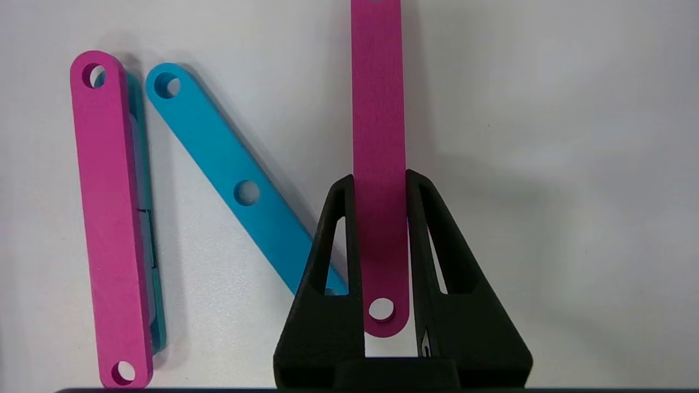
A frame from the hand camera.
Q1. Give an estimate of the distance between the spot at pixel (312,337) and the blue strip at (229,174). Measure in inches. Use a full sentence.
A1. The distance of the spot at pixel (312,337) from the blue strip at (229,174) is about 3.1 inches.

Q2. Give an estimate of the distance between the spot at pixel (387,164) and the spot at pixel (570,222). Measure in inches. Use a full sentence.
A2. The distance of the spot at pixel (387,164) from the spot at pixel (570,222) is about 2.8 inches.

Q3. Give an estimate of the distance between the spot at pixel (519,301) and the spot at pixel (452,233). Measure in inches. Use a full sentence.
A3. The distance of the spot at pixel (519,301) from the spot at pixel (452,233) is about 2.1 inches.

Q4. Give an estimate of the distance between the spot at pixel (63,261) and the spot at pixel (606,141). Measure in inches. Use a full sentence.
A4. The distance of the spot at pixel (63,261) from the spot at pixel (606,141) is about 8.6 inches.

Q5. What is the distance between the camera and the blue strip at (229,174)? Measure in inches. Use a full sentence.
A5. The blue strip at (229,174) lies at roughly 5.3 inches from the camera.

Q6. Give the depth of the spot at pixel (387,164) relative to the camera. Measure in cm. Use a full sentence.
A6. The spot at pixel (387,164) lies at roughly 12.1 centimeters from the camera.

